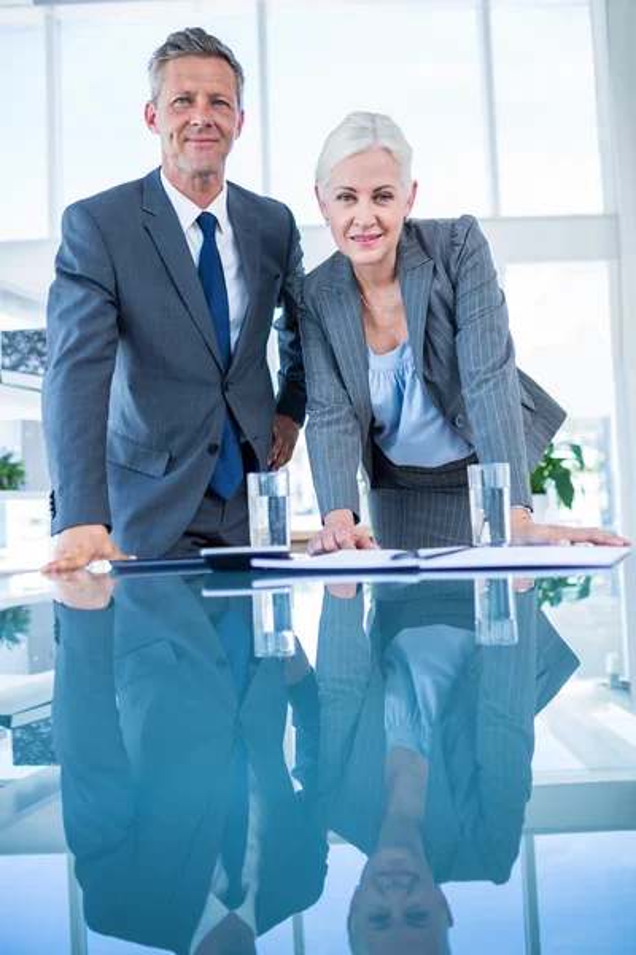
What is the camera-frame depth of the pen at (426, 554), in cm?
122.0
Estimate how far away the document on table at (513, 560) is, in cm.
122.9
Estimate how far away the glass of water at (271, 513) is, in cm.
149.3
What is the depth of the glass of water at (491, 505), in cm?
143.8
